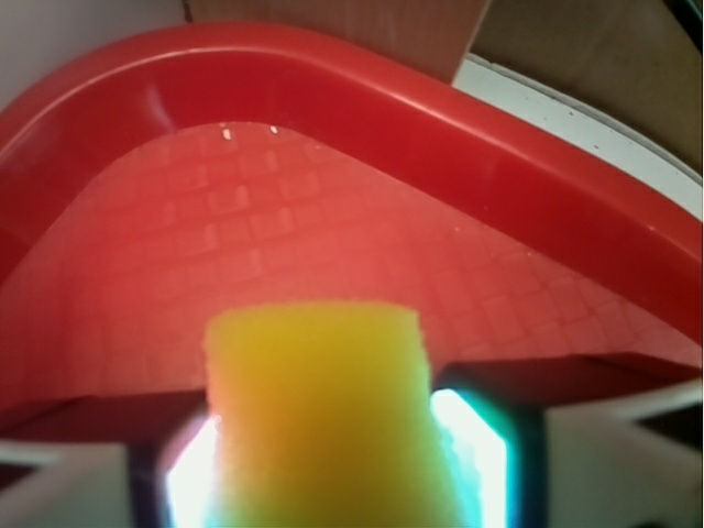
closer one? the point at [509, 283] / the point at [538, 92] the point at [509, 283]
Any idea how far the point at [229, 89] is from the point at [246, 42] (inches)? approx. 0.5 inches
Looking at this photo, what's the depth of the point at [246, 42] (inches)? approx. 3.1 inches
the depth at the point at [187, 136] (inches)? approx. 3.6 inches
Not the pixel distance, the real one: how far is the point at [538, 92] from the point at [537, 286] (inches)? approx. 2.6 inches
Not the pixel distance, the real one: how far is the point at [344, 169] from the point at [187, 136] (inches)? approx. 1.6 inches
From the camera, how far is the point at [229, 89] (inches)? approx. 3.4 inches
